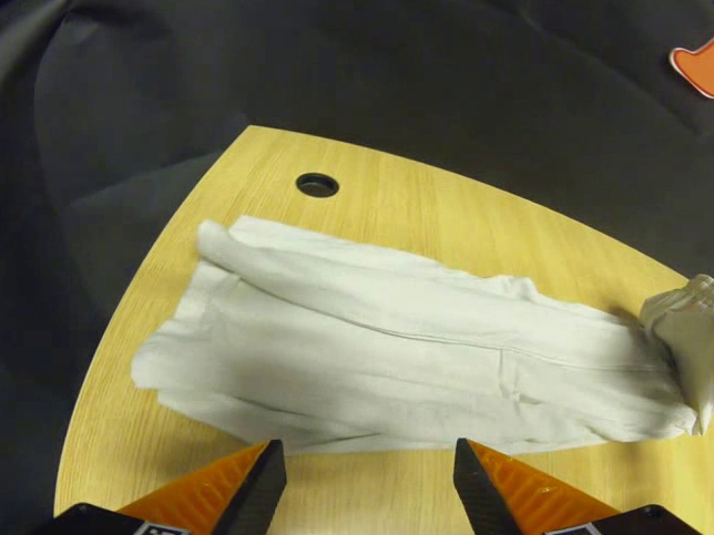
Operator: What is the depth value of the surface at 101,302?
Robot: 477 millimeters
Operator: Work out how far the surface at 237,431 is from the camera's viewpoint.
Robot: 207 millimeters
Operator: Depth ordering question: the surface at 609,521 in front of the surface at 388,500 relative to the camera?
Robot: Yep
